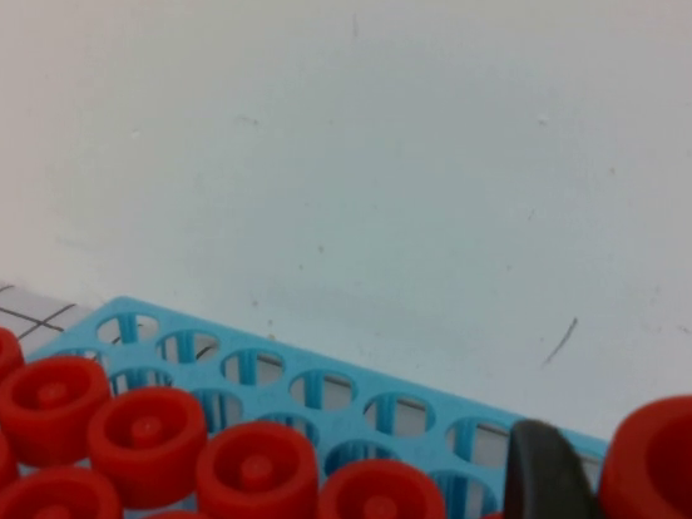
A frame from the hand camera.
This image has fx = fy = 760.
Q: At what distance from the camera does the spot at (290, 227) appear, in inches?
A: 14.2
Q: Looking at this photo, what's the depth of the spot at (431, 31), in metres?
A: 0.294
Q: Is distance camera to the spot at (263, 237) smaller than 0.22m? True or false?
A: False.
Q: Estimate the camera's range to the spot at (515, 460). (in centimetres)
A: 10.3
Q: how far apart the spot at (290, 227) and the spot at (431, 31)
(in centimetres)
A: 11.5
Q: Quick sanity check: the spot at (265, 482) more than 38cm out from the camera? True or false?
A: False.
